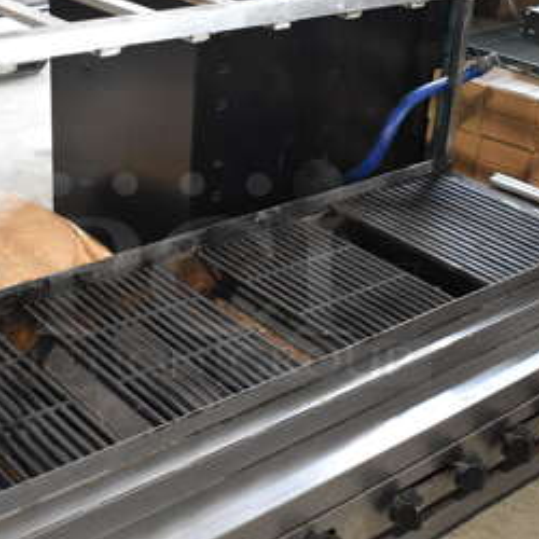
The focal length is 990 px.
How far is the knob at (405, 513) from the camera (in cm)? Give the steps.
Opposite edges: (405, 488), (405, 532)
Actual size ≈ 7.1 cm
Size in pixels = 532 - 488 = 44 px
Distance = focal length * actual size / size in pixels = 990 * 7.1 / 44 = 159.8 cm
